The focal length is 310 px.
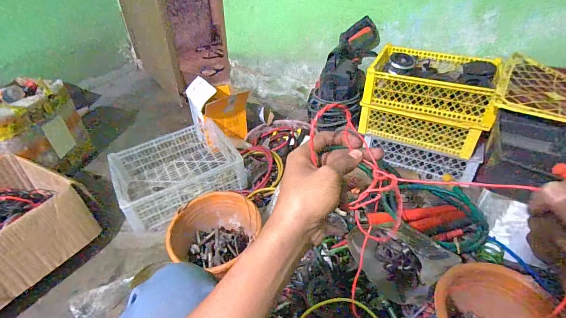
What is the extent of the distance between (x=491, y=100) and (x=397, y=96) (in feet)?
0.886

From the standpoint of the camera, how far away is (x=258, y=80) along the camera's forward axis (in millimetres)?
1645

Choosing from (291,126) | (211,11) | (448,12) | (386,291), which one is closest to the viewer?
(386,291)

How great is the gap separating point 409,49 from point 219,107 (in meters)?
0.800

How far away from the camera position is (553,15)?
38.58 inches

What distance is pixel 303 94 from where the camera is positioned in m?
1.582

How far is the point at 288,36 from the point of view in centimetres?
150.4

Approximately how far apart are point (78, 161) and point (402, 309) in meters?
1.293

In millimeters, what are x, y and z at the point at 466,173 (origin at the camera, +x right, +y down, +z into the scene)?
(651, 52, 1087)

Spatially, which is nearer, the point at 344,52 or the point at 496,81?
the point at 496,81

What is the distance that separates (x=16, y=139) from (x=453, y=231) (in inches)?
56.41

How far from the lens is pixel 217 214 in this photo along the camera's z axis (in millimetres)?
945

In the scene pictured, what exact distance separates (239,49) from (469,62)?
1050 mm

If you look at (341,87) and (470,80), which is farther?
(341,87)

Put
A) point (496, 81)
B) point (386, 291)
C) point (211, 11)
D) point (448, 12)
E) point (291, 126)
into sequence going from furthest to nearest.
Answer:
1. point (211, 11)
2. point (291, 126)
3. point (448, 12)
4. point (496, 81)
5. point (386, 291)

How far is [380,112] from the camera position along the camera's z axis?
3.695 ft

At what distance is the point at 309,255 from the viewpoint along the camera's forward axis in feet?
2.932

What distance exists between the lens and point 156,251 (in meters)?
1.018

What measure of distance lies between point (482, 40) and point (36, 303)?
1649 mm

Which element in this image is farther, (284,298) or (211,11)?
(211,11)

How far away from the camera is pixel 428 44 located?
47.61 inches

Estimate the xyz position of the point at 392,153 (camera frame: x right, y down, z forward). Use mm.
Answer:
(435, -20, 1212)

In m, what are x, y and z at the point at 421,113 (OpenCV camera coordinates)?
(0.480, -0.157, 1.063)
